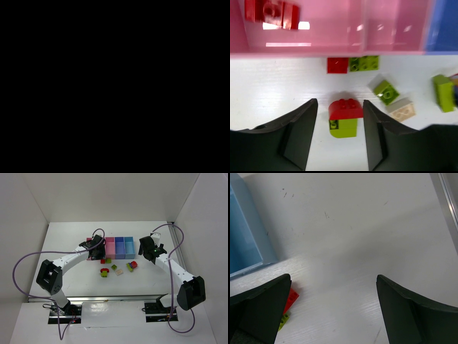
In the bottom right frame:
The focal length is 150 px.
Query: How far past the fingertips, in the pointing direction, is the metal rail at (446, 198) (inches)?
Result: 9.4 in.
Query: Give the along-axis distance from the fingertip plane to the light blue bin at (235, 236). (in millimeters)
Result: 123 mm.
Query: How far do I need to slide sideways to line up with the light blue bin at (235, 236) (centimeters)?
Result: Left by 18.4 cm.
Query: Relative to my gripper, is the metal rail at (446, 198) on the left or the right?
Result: Right.
